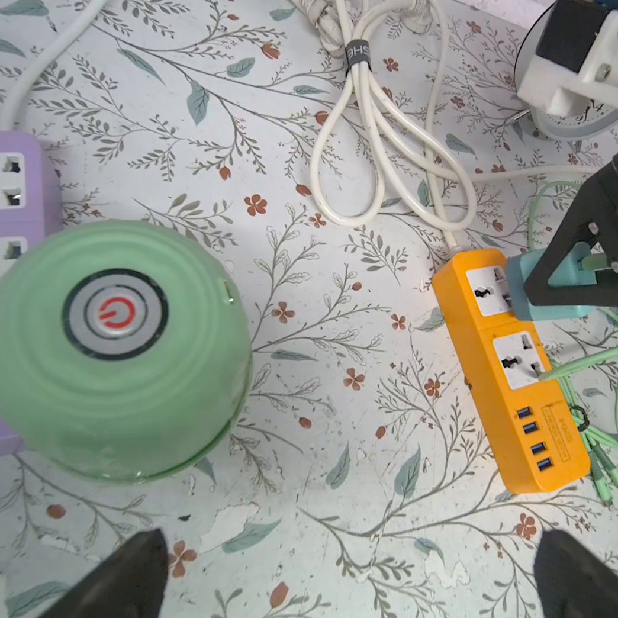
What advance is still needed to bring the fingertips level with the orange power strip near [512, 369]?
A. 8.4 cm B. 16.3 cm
B
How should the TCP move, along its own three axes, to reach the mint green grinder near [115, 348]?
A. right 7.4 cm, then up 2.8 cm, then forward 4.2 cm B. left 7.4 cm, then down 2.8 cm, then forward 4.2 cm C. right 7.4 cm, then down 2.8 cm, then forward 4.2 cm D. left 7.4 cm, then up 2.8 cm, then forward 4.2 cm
D
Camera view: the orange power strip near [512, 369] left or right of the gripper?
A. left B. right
B
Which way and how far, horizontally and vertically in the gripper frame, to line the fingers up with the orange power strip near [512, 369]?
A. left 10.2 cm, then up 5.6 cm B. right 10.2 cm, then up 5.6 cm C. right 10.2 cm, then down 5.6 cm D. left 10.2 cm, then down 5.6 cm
C
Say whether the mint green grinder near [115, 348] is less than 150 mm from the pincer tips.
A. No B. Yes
B
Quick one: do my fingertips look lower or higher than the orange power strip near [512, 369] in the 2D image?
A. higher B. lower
B
